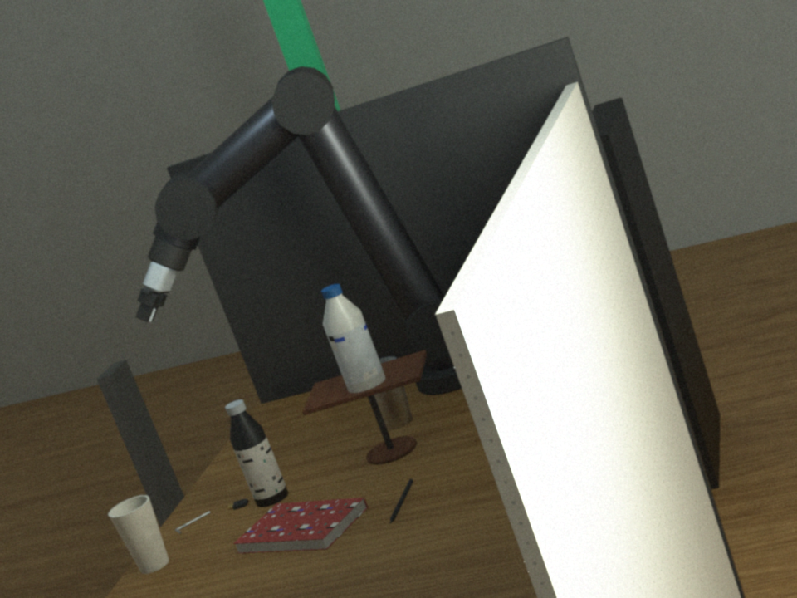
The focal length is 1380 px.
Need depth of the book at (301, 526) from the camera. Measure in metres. Approximately 2.03 m.
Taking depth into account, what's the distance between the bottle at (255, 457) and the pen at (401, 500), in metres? Approximately 0.28 m.
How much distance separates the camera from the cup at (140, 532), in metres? Approximately 2.08 m.
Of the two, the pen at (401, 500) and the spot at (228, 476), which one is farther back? The spot at (228, 476).
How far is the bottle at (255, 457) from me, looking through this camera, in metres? Approximately 2.17 m.
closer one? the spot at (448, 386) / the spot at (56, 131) The spot at (448, 386).
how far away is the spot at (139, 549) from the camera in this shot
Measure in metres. Approximately 2.09 m.
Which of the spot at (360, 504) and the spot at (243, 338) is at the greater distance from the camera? The spot at (243, 338).
